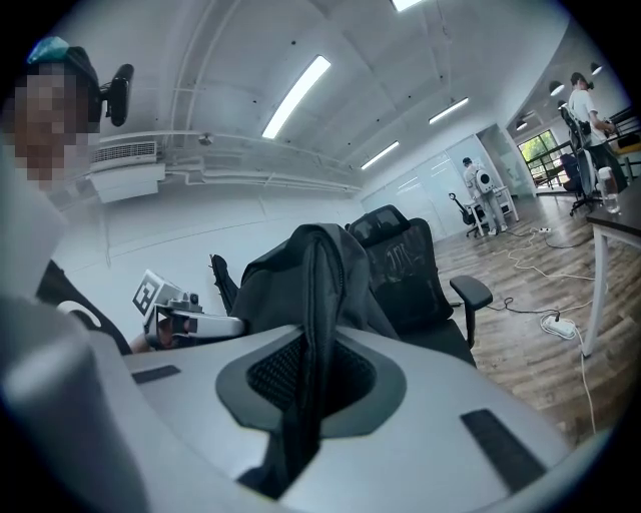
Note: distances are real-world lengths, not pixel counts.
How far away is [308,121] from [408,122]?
9.883ft

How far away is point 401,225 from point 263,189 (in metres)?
3.044

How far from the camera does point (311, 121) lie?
2.695 metres

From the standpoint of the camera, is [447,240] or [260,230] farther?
[447,240]

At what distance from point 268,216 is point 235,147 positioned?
1489mm

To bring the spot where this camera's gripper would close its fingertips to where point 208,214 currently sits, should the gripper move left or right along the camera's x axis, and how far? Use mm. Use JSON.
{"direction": "left", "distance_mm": 1850}

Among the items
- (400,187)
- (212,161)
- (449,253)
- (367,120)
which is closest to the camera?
(212,161)

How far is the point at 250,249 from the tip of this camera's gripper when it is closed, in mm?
2665

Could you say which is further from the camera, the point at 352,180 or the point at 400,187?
the point at 352,180

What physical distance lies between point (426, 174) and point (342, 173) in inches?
105.88

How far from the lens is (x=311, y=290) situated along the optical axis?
0.324ft

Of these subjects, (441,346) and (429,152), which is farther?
(429,152)

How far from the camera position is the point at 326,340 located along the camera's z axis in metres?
0.089

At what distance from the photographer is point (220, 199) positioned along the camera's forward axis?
7.662ft

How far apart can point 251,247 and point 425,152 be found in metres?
5.364

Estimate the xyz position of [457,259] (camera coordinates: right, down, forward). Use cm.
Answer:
(260.3, 10.9, 232.6)

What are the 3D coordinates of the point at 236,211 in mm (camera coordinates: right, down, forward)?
(-1521, -749, 2491)

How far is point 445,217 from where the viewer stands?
3609 millimetres

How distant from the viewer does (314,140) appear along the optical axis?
3.319 meters

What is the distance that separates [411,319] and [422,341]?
148mm

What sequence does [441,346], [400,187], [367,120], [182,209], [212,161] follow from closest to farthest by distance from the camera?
[441,346] < [182,209] < [212,161] < [367,120] < [400,187]

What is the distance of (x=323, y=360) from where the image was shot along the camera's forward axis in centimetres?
8.8

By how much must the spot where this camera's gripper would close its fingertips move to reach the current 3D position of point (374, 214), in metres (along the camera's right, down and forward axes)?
(0.322, -0.281, 0.751)

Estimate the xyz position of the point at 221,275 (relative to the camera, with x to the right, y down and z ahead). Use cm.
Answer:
(-128.5, 28.2, 175.3)

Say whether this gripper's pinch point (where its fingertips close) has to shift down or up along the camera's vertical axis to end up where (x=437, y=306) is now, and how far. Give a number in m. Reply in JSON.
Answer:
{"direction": "down", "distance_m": 0.232}

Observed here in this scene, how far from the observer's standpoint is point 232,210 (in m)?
2.447

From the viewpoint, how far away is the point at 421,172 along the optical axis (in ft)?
12.584
